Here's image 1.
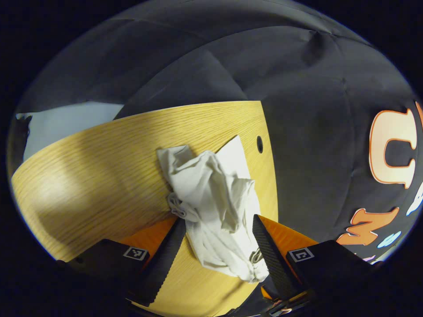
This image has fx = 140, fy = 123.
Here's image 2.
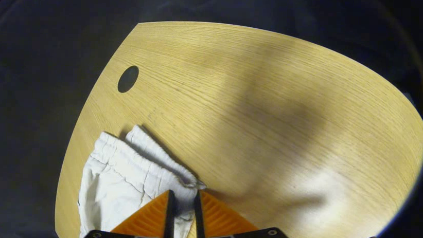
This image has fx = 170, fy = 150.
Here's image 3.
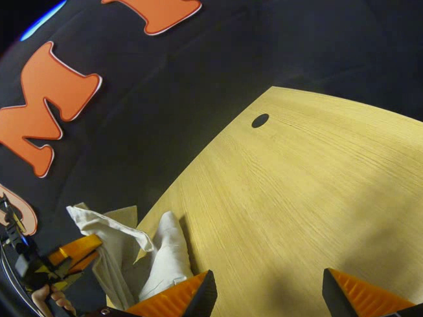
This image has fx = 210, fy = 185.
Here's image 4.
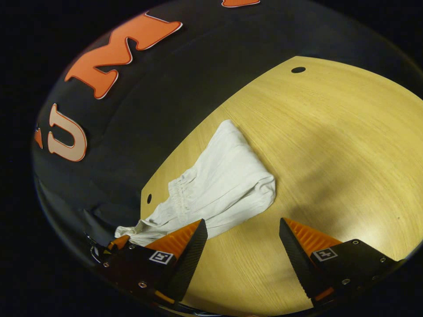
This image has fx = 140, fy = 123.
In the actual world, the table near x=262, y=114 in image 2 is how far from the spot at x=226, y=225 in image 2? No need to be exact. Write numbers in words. Ninety-nine millimetres.
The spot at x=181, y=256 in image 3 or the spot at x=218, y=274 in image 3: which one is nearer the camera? The spot at x=218, y=274 in image 3.
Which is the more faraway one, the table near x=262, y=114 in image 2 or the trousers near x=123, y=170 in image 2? The trousers.
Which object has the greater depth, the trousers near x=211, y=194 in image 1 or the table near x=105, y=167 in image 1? The trousers.
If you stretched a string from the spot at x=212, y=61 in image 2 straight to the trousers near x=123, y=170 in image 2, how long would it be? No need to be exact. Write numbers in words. One hundred seventy-six millimetres.
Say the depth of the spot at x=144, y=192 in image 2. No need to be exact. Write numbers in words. One hundred forty-five millimetres.
